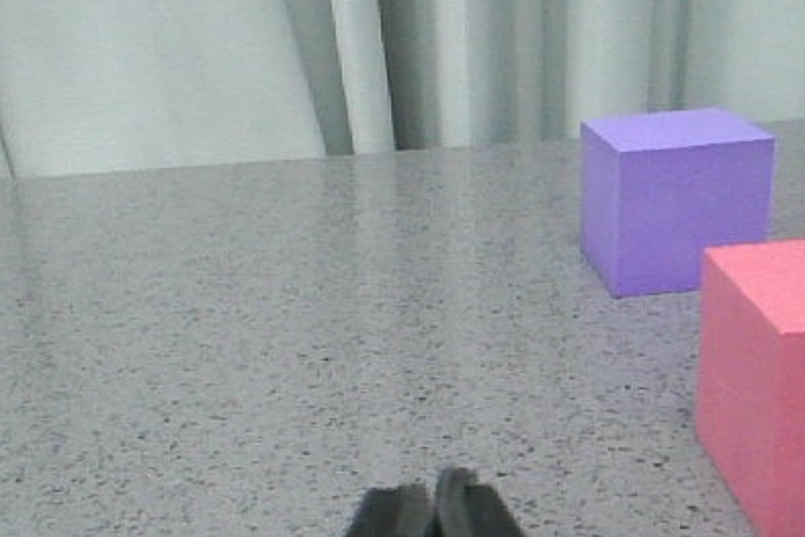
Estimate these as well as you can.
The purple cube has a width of 8cm.
